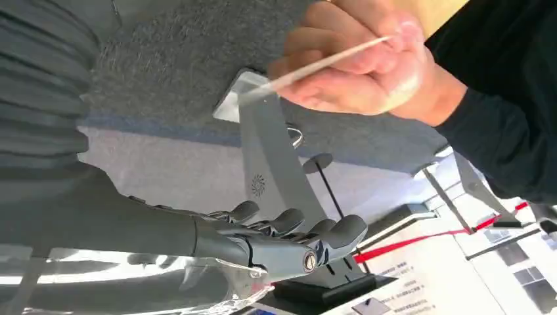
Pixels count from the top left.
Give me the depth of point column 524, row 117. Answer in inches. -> 20.0 inches
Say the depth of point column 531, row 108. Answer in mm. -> 517 millimetres
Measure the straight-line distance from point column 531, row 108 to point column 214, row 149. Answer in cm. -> 158.6 centimetres
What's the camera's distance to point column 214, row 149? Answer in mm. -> 1835 millimetres
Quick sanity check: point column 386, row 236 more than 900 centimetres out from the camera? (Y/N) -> N
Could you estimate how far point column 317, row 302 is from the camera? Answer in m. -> 0.862 metres
